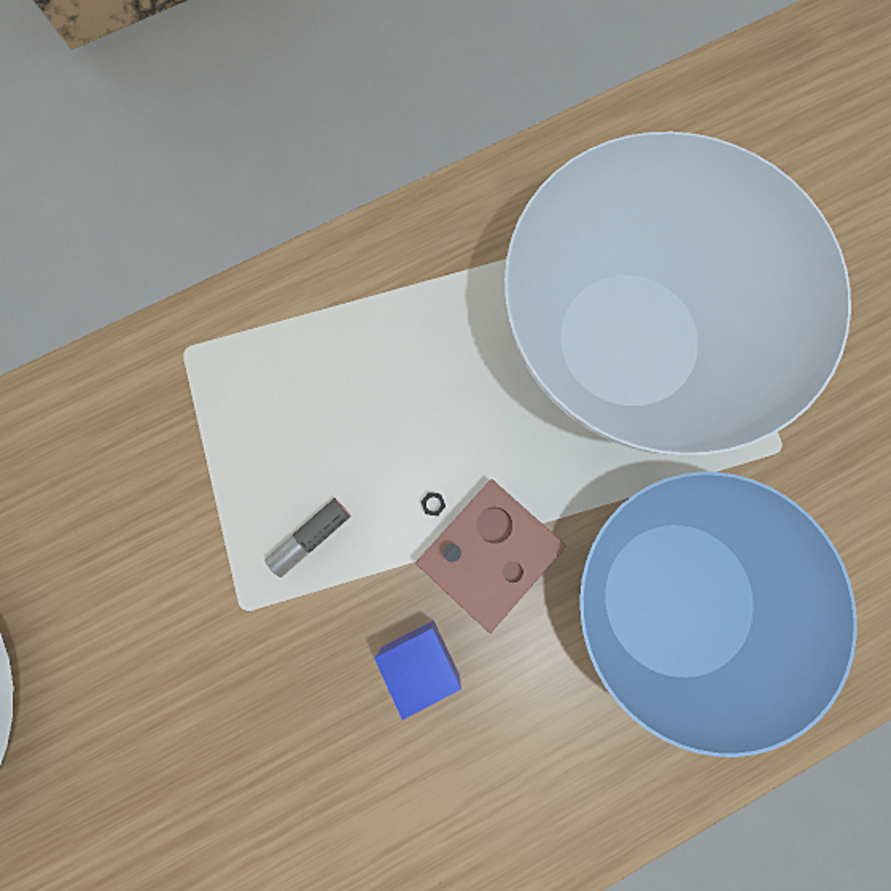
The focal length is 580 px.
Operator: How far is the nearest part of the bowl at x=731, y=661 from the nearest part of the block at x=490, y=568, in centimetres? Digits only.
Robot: 2
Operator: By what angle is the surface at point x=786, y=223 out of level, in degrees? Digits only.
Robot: 71
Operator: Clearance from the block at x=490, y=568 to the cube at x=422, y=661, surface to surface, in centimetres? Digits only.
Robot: 2
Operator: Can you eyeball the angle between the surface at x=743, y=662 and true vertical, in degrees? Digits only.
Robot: 34
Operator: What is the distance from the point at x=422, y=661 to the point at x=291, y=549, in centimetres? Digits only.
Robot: 12
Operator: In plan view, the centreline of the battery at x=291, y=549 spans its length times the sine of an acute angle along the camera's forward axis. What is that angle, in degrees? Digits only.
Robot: 42
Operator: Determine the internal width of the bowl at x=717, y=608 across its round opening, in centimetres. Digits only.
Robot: 16
